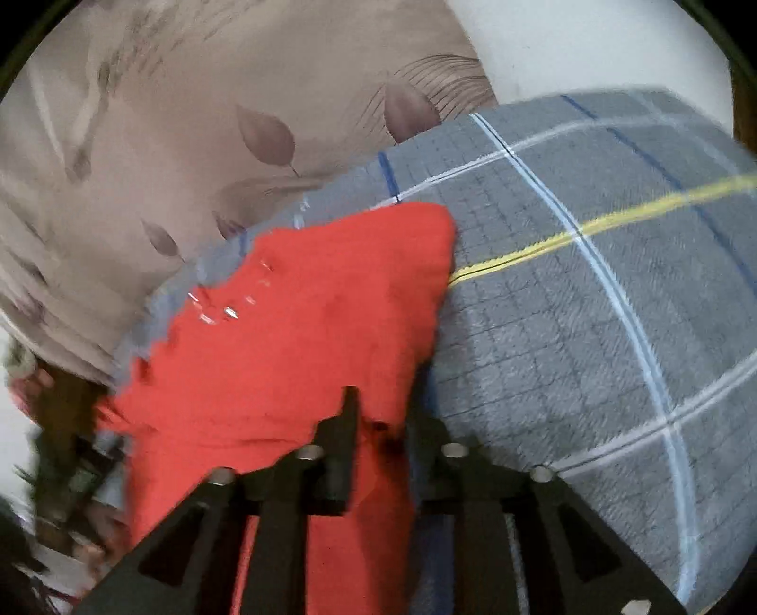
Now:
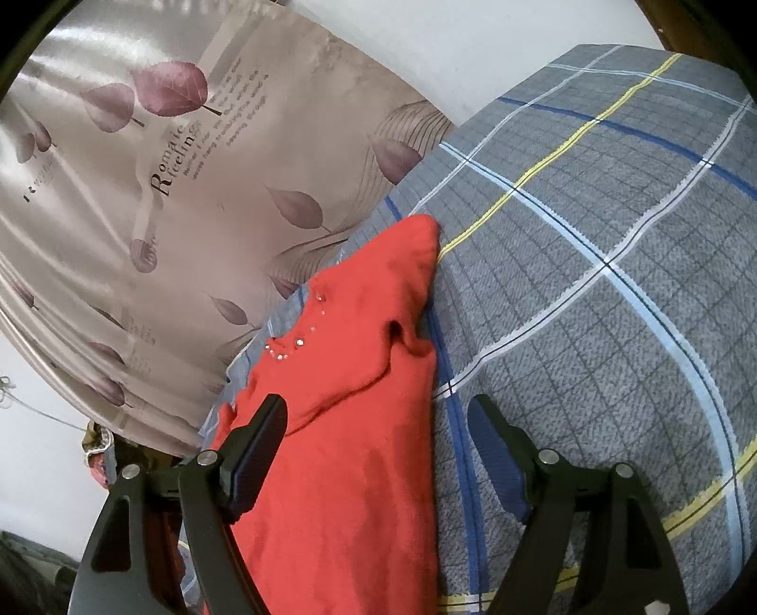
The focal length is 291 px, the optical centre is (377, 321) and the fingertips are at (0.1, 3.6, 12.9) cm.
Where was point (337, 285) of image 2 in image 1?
[293, 262]
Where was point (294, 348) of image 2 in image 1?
[224, 316]
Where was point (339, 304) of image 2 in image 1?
[293, 285]
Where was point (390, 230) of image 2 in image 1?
[388, 215]
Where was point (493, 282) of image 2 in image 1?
[530, 371]
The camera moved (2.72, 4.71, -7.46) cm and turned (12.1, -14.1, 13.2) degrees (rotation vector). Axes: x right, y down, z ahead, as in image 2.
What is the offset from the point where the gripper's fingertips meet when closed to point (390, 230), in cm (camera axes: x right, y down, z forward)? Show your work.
Match in image 1: (388, 215)
Lens distortion: small
Corrected for the turn = (388, 215) rotated by (-12.1, 14.1, -13.2) degrees = (441, 270)
Shift in x = 441 - 390 = 51 px
Pixels from centre = 441 - 377 = 64 px
Depth = (focal length * move right - pixels from centre * move ahead) / shift = (291 * 2.72 - 64 * (-7.46)) / 51 = (791.52 - (-477.44)) / 51 = 1268.96 / 51 = 24.9 cm
Right of the camera ≈ 1.1 cm
Down from the camera ≈ -8.0 cm
Offset = (right, down, depth) - fingertips = (1.1, -8.0, 24.9) - (0.1, 3.6, 12.9) = (1.0, -11.6, 12.0) cm
Between the fingers? no
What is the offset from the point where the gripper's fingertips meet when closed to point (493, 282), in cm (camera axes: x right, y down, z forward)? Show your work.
Match in image 1: (530, 371)
Lens distortion: large, but it mostly cancels out here
Corrected for the turn = (530, 371) rotated by (-12.1, 14.1, -13.2) degrees = (668, 398)
Shift in x = 668 - 493 = 175 px
Pixels from centre = 668 - 377 = 291 px
Depth = (focal length * move right - pixels from centre * move ahead) / shift = (291 * 2.72 - 291 * (-7.46)) / 175 = (791.52 - (-2170.86)) / 175 = 2962.38 / 175 = 16.9 cm
Right of the camera ≈ 7.2 cm
Down from the camera ≈ -2.4 cm
Offset = (right, down, depth) - fingertips = (7.2, -2.4, 16.9) - (0.1, 3.6, 12.9) = (7.1, -6.0, 4.0) cm
Between the fingers? no
